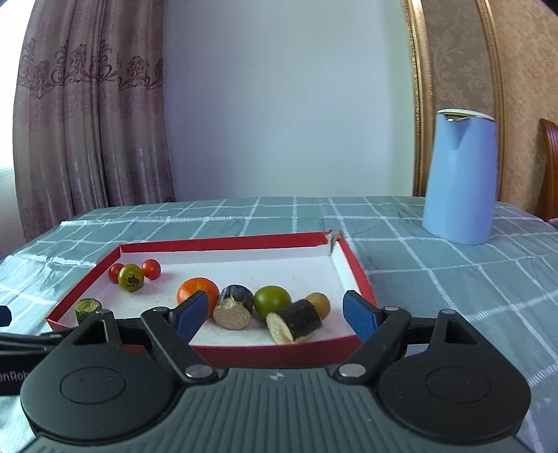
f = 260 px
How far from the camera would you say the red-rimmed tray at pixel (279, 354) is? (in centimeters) 17.2cm
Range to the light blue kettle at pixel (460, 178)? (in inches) 13.8in
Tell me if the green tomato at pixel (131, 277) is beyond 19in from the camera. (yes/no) no
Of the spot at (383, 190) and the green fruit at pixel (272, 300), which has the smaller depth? the green fruit at pixel (272, 300)
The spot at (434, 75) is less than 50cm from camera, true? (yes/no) no
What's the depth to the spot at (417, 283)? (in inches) 10.9in
